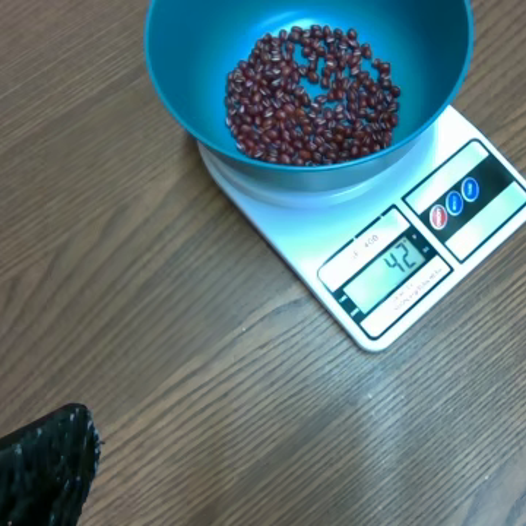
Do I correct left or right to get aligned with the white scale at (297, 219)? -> left
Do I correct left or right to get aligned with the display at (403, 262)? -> right
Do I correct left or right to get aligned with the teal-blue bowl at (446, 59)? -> right
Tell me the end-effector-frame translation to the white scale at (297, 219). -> left 2.0 cm, down 3.2 cm and forward 20.5 cm
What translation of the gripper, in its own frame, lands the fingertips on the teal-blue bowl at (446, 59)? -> right 6.3 cm, up 5.9 cm and forward 20.8 cm
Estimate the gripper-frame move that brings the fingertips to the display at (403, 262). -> right 4.6 cm, down 5.4 cm and forward 19.0 cm
